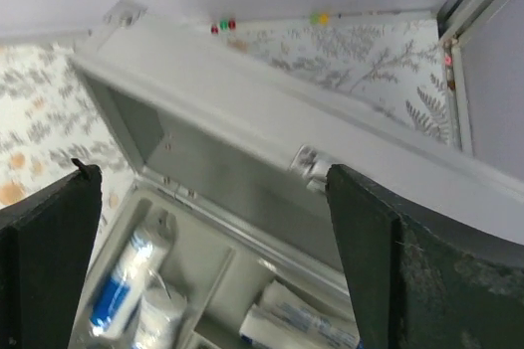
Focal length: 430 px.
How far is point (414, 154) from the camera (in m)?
0.171
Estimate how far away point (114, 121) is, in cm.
24.2
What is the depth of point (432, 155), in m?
0.171
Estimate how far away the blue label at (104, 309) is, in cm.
32.9
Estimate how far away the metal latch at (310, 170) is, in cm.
16.9
